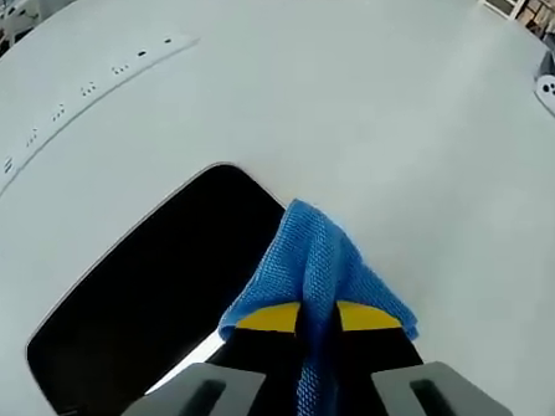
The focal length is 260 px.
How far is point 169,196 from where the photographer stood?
16.0 centimetres

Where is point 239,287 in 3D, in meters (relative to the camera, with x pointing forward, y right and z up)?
(0.141, -0.022, -0.044)

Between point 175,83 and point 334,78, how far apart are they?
151 millimetres

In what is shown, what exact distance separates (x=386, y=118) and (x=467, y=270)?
143mm

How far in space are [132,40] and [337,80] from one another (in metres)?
0.27

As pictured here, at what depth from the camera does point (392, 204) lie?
0.558ft

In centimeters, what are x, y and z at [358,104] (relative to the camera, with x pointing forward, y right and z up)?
(20.8, 6.9, 9.0)

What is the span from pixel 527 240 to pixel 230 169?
0.27 metres

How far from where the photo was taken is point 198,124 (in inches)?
7.53

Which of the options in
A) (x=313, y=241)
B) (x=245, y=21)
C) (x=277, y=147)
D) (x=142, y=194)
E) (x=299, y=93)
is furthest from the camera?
(x=245, y=21)

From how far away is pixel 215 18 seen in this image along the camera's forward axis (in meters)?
0.27

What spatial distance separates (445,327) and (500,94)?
34.3 cm

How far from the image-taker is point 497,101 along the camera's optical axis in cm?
24.1

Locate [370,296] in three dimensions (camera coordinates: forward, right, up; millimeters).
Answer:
(118, 44, -44)

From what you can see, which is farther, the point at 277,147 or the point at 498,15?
the point at 498,15

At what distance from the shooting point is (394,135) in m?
0.20

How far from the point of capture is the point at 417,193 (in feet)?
0.57

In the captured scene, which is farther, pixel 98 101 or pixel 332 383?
pixel 98 101

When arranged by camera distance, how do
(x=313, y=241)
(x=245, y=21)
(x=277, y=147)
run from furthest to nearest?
(x=245, y=21) → (x=277, y=147) → (x=313, y=241)

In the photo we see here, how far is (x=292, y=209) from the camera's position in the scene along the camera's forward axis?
13.4 centimetres

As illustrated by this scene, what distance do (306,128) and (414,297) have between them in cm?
14.4

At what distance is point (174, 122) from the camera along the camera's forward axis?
19.2 centimetres

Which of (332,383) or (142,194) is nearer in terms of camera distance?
(332,383)
